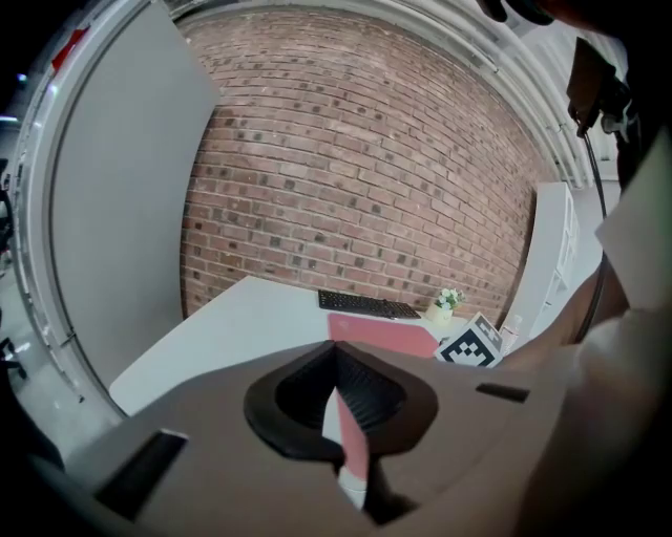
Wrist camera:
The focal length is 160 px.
(1) Give me the range from the camera to point x=400, y=348.
A. 0.406 m
B. 0.207 m
Solution: A
(2) What's farther from the viewpoint: point x=335, y=125 or point x=356, y=371?
A. point x=356, y=371
B. point x=335, y=125
Solution: B
(3) depth from camera for point x=297, y=237
A. 1.842 m
B. 0.621 m
C. 1.070 m
Solution: B
(4) How far does the camera sit from point x=427, y=328?
A. 1.964 m
B. 1.055 m
C. 0.566 m
Solution: C
(5) How much further from the lens than point x=461, y=360 is point x=348, y=219?
A. 0.478 m
B. 0.233 m
C. 0.685 m
D. 0.334 m
Solution: A
(6) How far apart, point to point, are point x=400, y=348 and point x=461, y=360?
A. 0.166 m
B. 0.288 m
Solution: B
(7) How far apart are point x=297, y=237 and point x=356, y=371 in real space, point to point?
A. 0.411 m
B. 0.591 m
Solution: B
